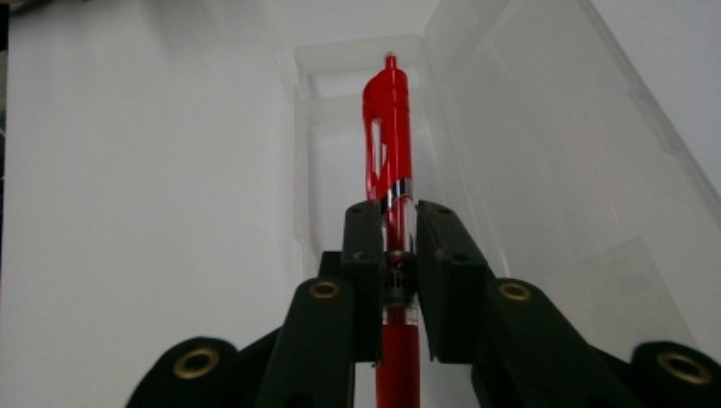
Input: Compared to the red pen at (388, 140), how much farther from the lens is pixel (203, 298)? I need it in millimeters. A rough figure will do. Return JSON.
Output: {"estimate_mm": 61}
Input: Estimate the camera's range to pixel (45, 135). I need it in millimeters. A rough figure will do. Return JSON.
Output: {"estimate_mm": 214}
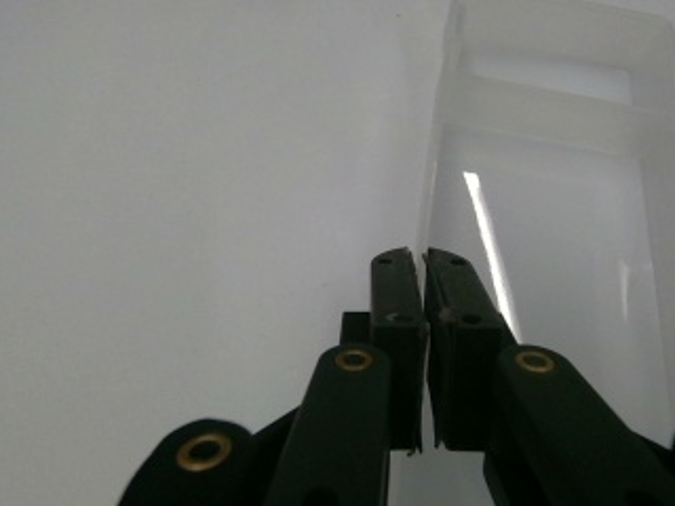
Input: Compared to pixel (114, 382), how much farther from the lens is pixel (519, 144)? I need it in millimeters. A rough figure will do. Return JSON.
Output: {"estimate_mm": 24}
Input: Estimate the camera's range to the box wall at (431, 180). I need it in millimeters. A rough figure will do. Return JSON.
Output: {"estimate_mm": 136}
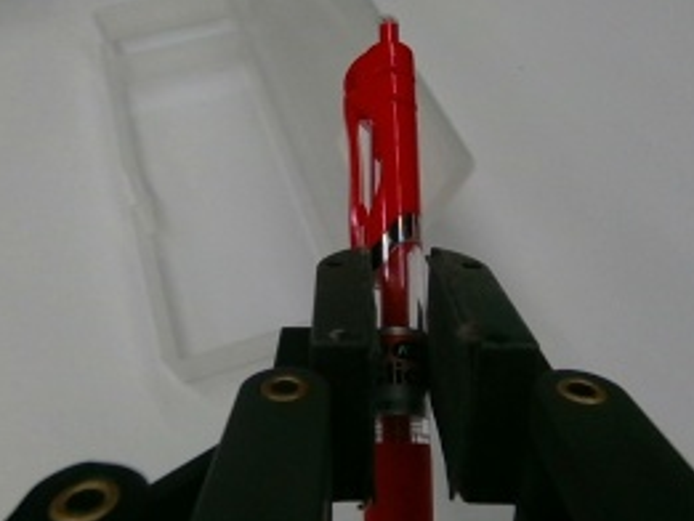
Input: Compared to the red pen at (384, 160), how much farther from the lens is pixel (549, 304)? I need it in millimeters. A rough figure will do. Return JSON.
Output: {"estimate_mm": 132}
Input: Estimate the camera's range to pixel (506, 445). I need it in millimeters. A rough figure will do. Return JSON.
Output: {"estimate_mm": 70}
